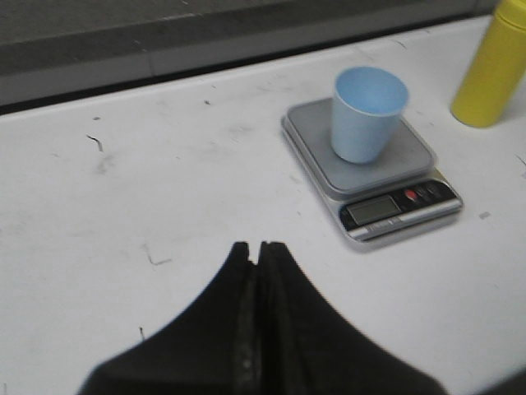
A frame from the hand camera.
Imagine looking back at the camera from the far side of the scene. Would the bottle near (497, 67) be on your right or left compared to the cup? Left
Would a gripper nudging the cup straight to the image's vertical midline push it right or left? Left
